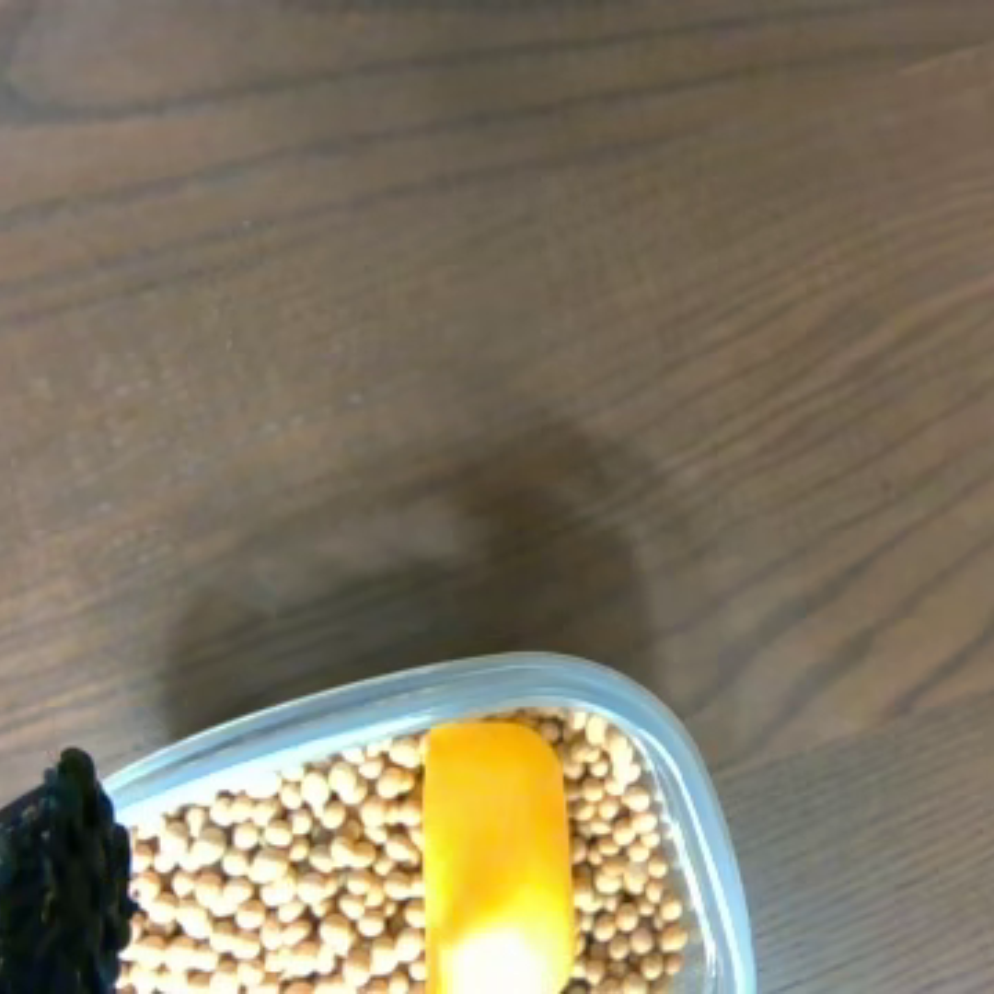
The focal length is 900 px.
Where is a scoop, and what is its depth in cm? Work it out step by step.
Location: (495, 846)
Edge pixels: (422, 858), (571, 854)
Apparent size = √((571 − 422)² + (858 − 854)²) = 149 px
Real size ≈ 3.2 cm
Distance = focal length × real size / apparent size = 900 × 3.2 / 149 = 19.3 cm
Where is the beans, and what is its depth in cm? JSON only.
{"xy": [294, 857], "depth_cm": 21.0}
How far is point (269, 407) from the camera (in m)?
0.262
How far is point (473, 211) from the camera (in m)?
0.265
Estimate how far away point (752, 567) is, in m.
0.277
